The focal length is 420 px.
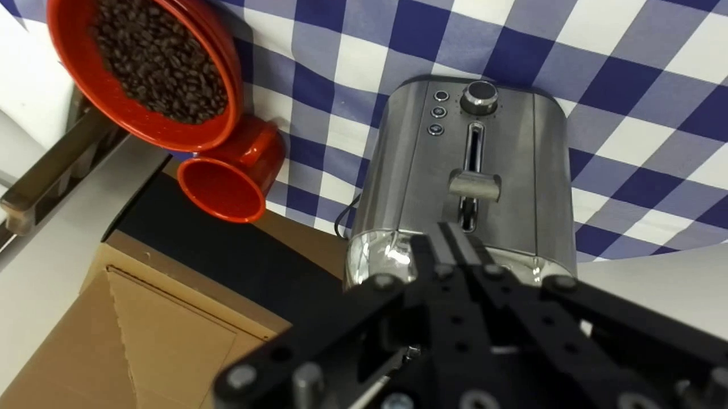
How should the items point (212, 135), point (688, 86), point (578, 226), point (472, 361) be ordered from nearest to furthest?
point (472, 361), point (688, 86), point (212, 135), point (578, 226)

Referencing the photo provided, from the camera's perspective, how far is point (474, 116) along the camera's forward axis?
1.039ft

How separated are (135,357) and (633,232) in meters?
0.80

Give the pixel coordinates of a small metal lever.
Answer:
[474, 184]

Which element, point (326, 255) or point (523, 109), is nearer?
point (523, 109)

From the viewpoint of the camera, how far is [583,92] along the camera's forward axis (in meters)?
0.33

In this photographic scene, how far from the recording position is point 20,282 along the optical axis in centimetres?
94.5

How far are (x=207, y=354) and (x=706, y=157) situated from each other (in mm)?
826

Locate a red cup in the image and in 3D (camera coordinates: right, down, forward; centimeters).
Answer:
[222,190], at (-15.5, -1.7, 45.5)

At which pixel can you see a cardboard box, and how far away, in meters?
(170, 341), 0.793 meters

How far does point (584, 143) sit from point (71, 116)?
0.85m

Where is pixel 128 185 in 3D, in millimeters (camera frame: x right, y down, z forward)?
(-645, -56, 1140)

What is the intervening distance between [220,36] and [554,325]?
12.83 inches

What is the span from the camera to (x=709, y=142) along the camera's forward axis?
1.115ft

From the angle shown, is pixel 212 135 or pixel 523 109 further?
pixel 212 135

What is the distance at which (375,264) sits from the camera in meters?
0.28

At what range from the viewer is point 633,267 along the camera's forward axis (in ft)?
1.73

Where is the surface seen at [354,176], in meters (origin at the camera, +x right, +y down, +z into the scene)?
(-0.012, -0.033, 0.473)

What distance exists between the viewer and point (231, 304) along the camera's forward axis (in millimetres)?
808

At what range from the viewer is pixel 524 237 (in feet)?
0.87
